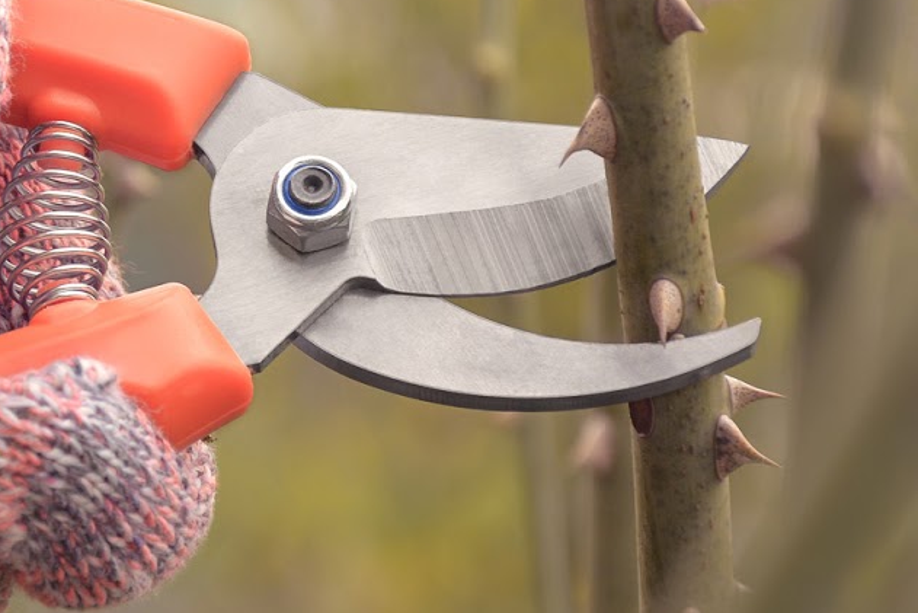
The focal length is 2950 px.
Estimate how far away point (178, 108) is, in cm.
41.2
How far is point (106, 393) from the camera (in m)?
0.374
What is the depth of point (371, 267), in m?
0.410
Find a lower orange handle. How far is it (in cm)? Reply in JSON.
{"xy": [80, 326], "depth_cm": 38.6}
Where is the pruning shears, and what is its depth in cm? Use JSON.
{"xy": [82, 89], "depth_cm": 41.1}
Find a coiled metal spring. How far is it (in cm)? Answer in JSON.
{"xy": [54, 219], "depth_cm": 40.6}
